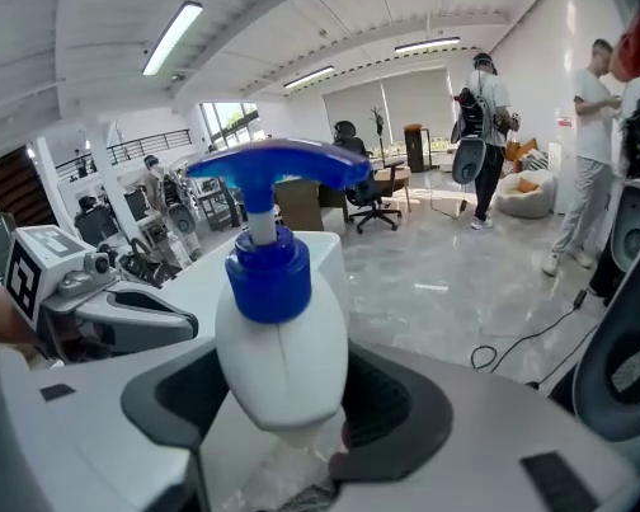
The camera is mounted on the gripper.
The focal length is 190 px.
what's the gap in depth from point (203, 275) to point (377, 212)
1.29 meters
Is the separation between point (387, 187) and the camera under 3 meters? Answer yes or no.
yes
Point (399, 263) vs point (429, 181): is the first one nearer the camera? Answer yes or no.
yes
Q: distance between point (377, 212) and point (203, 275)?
1.95 meters
